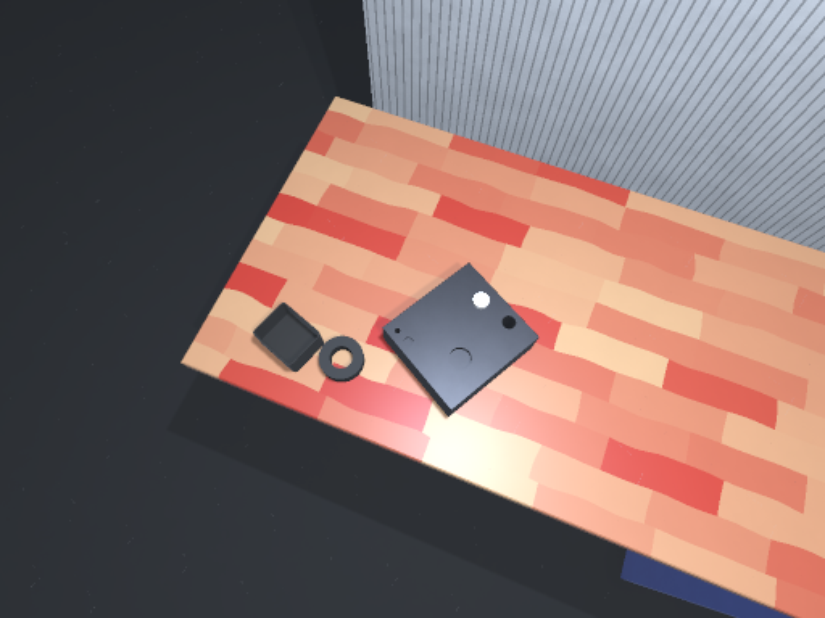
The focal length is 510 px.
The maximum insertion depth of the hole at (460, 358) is 8 mm.
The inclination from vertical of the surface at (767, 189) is 0 deg.
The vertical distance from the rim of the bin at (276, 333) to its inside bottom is 38 mm.
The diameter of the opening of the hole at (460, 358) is 30 mm.
